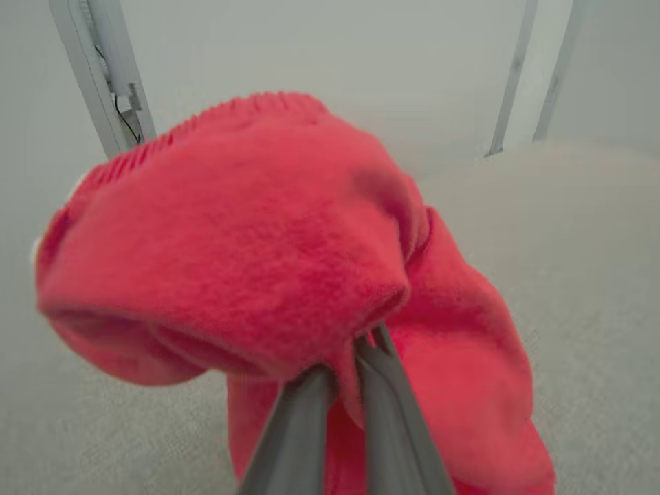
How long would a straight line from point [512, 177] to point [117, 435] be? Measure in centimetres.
43.9
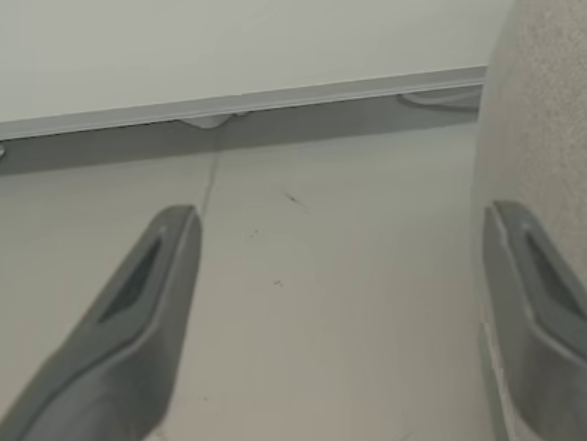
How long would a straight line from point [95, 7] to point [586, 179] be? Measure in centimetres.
48.2
